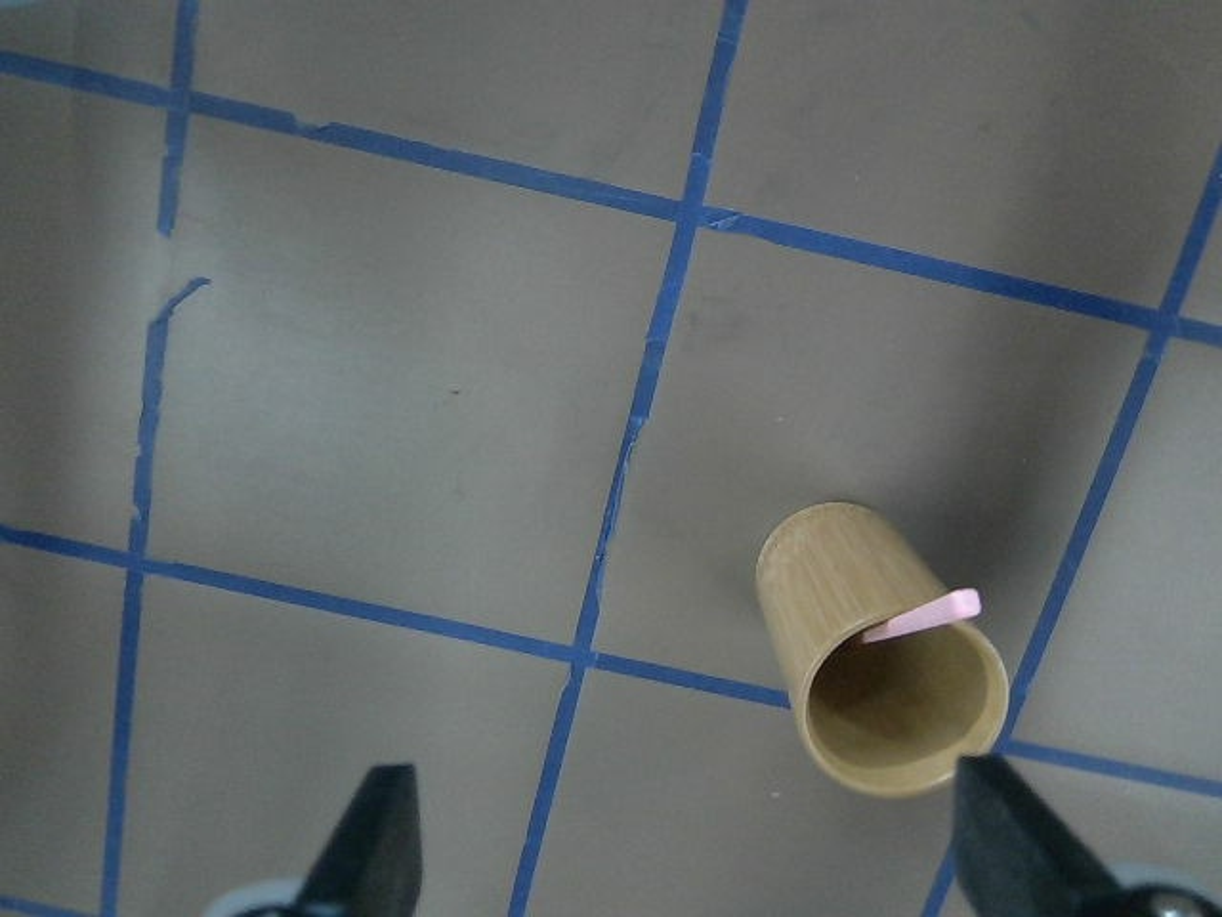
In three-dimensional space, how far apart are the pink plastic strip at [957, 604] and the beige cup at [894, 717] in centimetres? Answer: 16.6
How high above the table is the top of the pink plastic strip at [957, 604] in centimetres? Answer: 20.8
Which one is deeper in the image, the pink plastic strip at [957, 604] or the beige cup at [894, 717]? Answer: beige cup
